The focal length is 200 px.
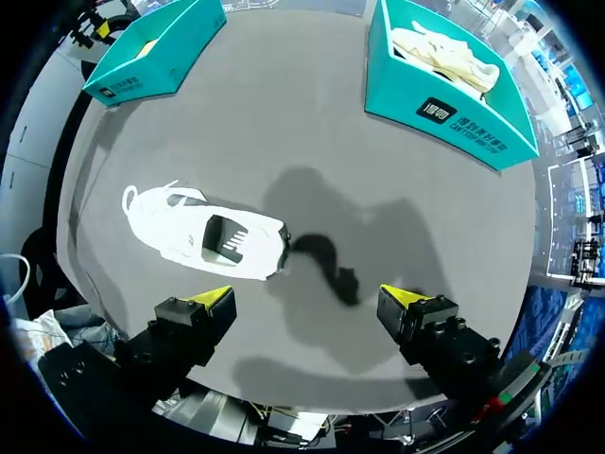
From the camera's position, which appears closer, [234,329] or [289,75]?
[234,329]

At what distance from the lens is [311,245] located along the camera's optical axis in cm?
29.8

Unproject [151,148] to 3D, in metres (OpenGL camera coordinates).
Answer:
(-0.326, 0.147, -0.308)

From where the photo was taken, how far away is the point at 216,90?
0.32 meters

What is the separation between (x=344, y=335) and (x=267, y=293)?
0.15 m

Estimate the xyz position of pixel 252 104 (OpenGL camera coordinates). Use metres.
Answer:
(-0.098, 0.205, -0.313)

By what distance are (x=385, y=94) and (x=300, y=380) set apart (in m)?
0.51

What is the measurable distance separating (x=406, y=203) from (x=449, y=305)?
265 millimetres

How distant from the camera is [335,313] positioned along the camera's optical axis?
0.954 ft

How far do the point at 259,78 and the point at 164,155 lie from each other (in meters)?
0.24

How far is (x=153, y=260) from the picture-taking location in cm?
29.5

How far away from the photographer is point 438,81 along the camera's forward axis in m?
0.18

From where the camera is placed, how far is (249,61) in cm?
32.0

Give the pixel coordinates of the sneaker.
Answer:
(203,236)

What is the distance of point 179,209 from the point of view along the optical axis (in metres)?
0.21

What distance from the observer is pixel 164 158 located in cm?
30.7

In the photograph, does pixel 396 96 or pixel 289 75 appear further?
pixel 289 75
